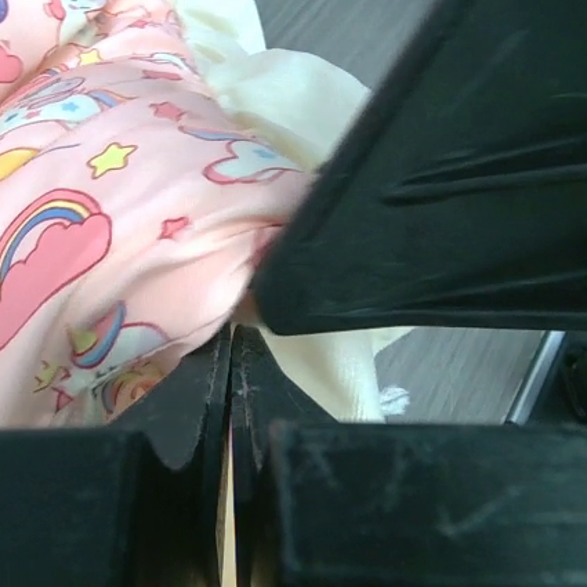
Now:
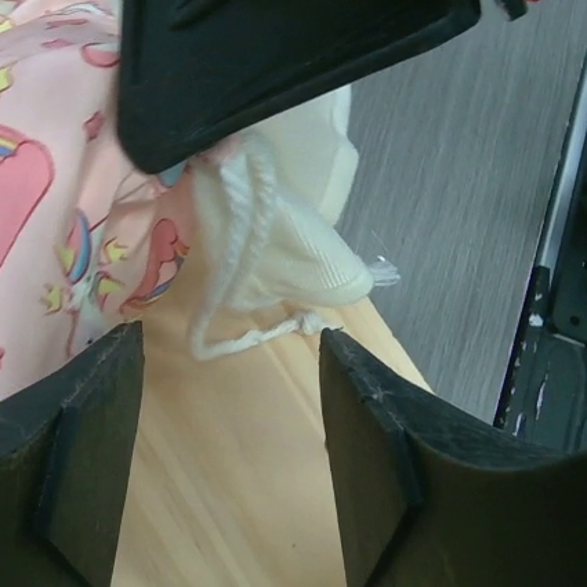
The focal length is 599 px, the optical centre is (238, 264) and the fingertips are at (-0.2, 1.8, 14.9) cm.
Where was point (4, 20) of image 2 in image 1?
[91, 50]
